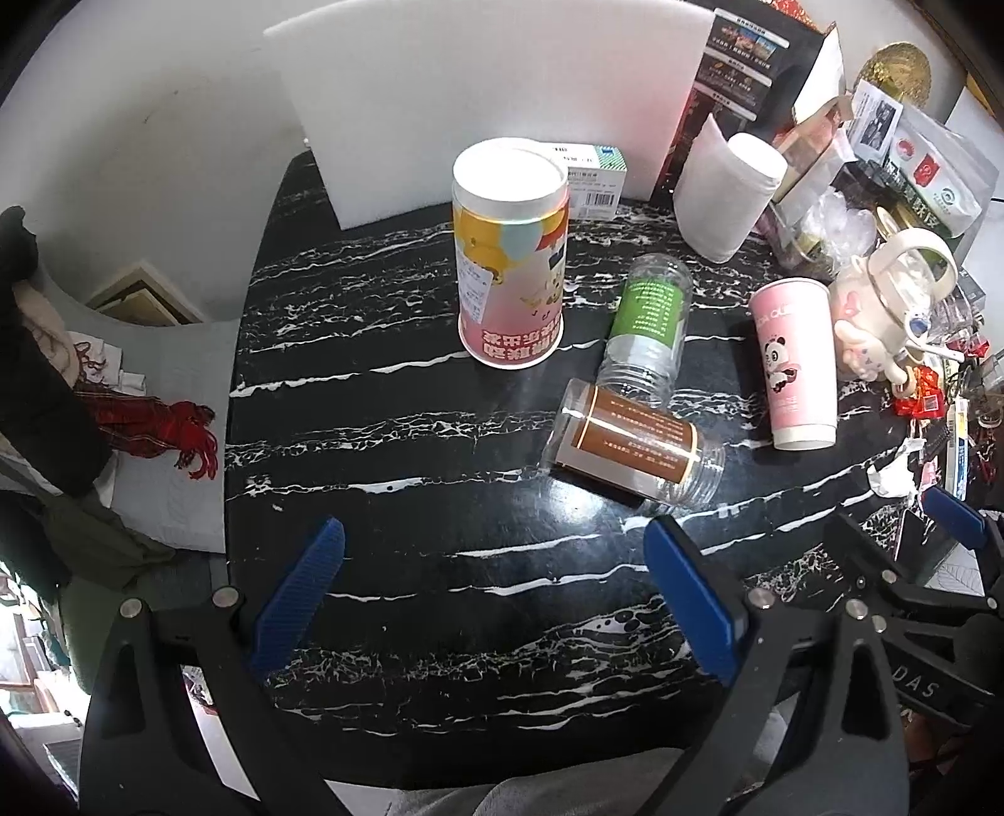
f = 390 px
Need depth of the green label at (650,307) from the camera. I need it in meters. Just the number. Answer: 0.267
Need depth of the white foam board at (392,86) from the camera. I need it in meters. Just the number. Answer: 0.237
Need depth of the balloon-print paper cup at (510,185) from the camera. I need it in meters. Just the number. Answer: 0.169
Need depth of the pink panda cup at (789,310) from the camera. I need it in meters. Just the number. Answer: 0.252
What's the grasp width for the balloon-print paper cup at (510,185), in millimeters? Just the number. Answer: 64
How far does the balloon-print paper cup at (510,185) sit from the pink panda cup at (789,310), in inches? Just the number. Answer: 10.2
